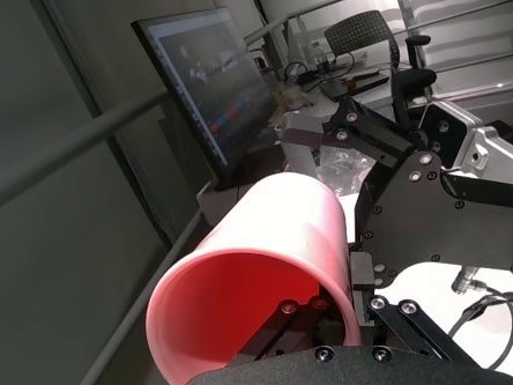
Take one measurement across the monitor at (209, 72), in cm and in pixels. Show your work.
Actual size ≈ 37.5 cm
Edges: (178, 15), (250, 144)
Size in pixels = √((250 − 178)² + (144 − 15)²) = 148 px
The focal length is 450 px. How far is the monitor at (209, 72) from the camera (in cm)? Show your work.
Depth = focal length × actual size ÷ size in pixels = 450 × 37.5 ÷ 148 = 114.0 cm
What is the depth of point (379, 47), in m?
2.518
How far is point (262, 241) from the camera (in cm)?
13.7
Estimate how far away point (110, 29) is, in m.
1.449
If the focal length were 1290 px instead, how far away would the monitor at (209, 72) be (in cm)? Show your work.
Depth = focal length × actual size ÷ size in pixels = 1290 × 37.5 ÷ 148 = 326.9 cm
